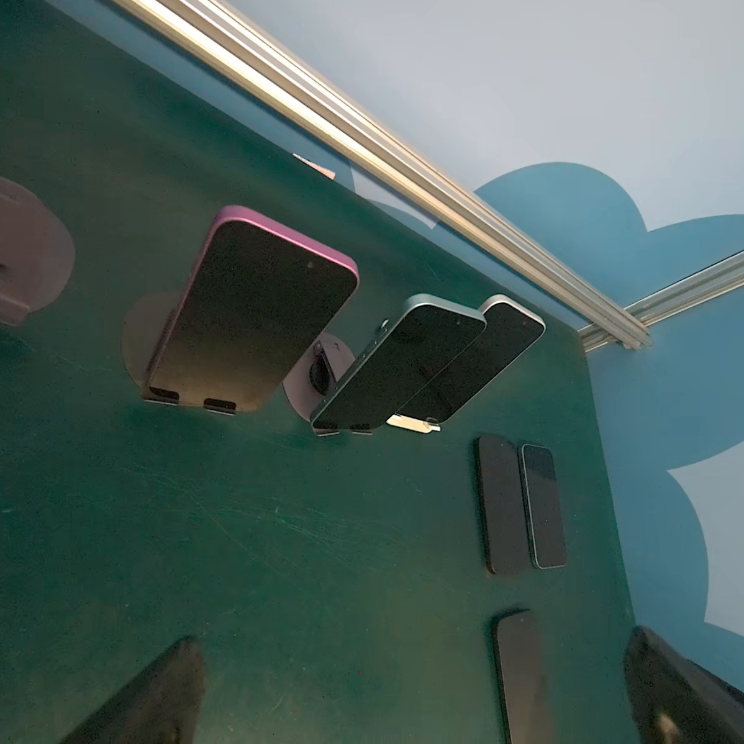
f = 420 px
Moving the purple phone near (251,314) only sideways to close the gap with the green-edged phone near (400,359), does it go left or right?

Right

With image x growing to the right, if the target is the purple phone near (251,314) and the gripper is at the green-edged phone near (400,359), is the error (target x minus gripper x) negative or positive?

Negative

